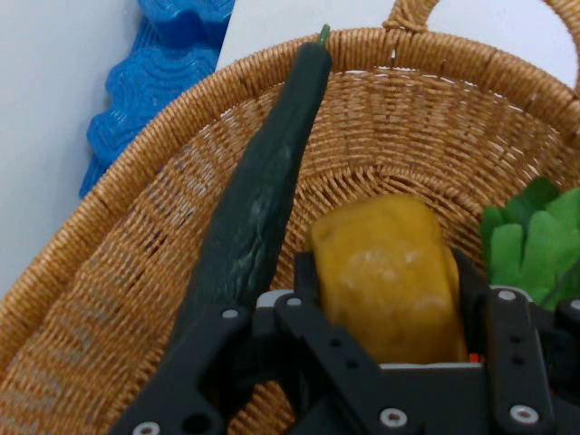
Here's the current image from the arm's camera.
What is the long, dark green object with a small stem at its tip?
It looks like a cucumber, possibly a toy one.
Does the gap between the lens and the dark cucumber near (262, 190) exceed 100 millimetres?
Yes.
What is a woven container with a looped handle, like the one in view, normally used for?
It is normally used for holding or carrying things such as food.
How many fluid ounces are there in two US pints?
32 fluid ounces
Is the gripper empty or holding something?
It is holding a yellow-brown object between its fingers.
